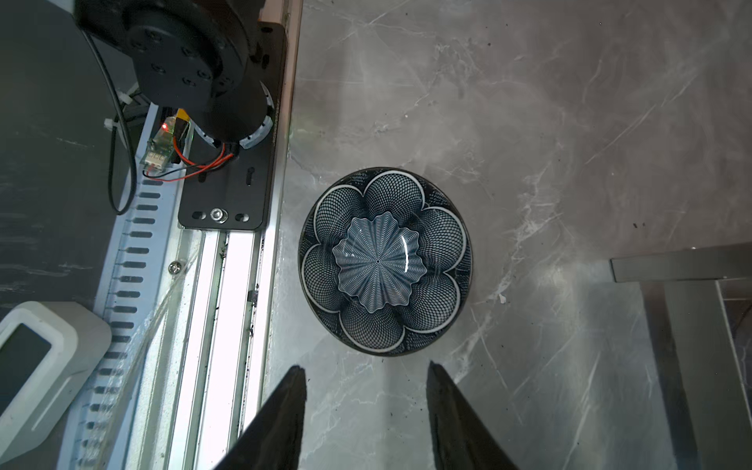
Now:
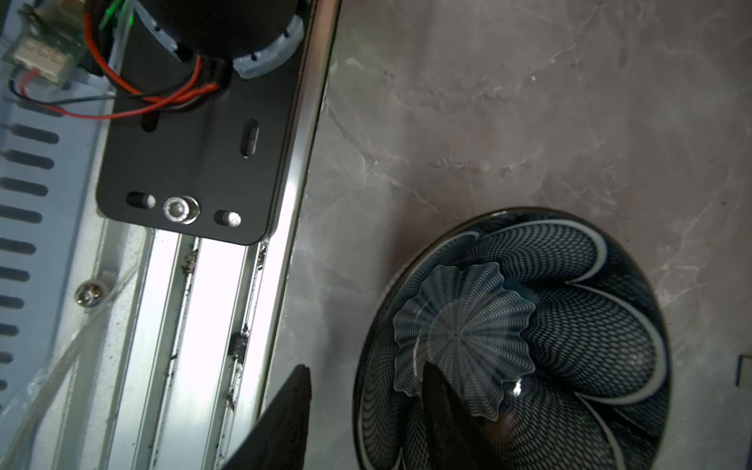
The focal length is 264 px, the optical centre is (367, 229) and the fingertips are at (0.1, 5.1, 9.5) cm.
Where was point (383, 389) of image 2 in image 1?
[333, 289]
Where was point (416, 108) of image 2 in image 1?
[339, 145]
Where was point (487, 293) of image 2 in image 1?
[391, 232]
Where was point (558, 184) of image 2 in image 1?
[436, 169]
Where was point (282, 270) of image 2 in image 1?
[274, 245]
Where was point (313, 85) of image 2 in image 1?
[282, 145]
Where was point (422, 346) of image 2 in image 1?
[358, 270]
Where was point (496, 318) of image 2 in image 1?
[401, 247]
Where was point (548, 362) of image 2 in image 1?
[431, 262]
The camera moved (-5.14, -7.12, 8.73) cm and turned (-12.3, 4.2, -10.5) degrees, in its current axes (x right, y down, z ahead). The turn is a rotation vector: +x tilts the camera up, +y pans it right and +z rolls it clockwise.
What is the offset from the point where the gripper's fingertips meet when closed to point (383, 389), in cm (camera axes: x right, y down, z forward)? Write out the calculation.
Match in image 1: (333, 289)
Lens distortion: small
With the camera's turn undone = (333, 289) rotated by (12.3, -4.2, 10.5) degrees = (309, 223)
Parallax in y = 223 - 389 = -166 px
Pixels from centre = 223 - 229 = -6 px
Depth = (focal length × move down - pixels from centre × move ahead) / parallax = (264 × (-7.12) - (-6) × 8.73) / (-166) = (-1879.68 - (-52.38)) / (-166) = -1827.3 / (-166) = 11.0 cm
Right of the camera ≈ 0.6 cm
Down from the camera ≈ 6.2 cm
From the fingertips = (right, down, depth) - fingertips = (0.6, 6.2, 11.0) - (0.1, 5.1, 9.5) = (0.5, 1.1, 1.5) cm
If I closed now, would that point be between the fingertips? maybe
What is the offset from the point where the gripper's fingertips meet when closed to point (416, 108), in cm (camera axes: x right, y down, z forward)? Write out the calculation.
Match in image 1: (339, 145)
Lens distortion: small
With the camera's turn undone = (339, 145) rotated by (12.3, -4.2, 10.5) degrees = (339, 70)
Parallax in x = 339 - 416 = -77 px
Pixels from centre = 339 - 367 = -28 px
Depth = (focal length × move right - pixels from centre × move ahead) / parallax = (264 × (-5.14) - (-28) × 8.73) / (-77) = (-1356.96 - (-244.44)) / (-77) = -1112.52 / (-77) = 14.4 cm
Right of the camera ≈ 2.7 cm
Down from the camera ≈ -6.2 cm
From the fingertips = (right, down, depth) - fingertips = (2.7, -6.2, 14.4) - (0.1, 5.1, 9.5) = (2.6, -11.3, 4.9) cm
If I closed now, would that point be between the fingertips? no
